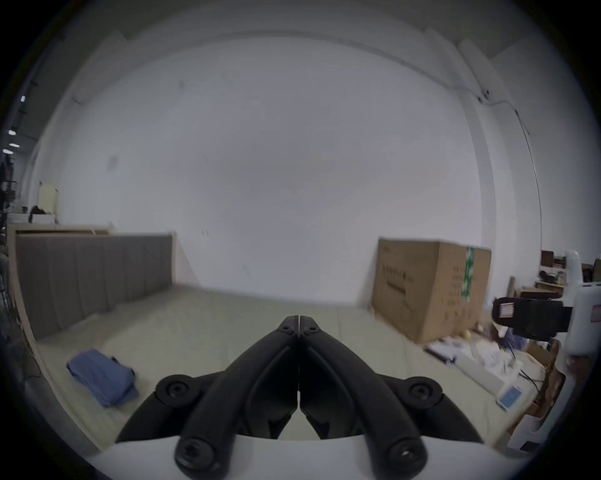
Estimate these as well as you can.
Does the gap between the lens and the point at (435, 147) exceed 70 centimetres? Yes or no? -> yes
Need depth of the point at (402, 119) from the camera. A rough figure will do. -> 121 centimetres
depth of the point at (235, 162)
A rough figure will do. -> 117 centimetres
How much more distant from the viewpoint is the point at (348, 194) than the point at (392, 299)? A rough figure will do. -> 25 centimetres
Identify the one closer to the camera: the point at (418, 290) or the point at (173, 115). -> the point at (418, 290)
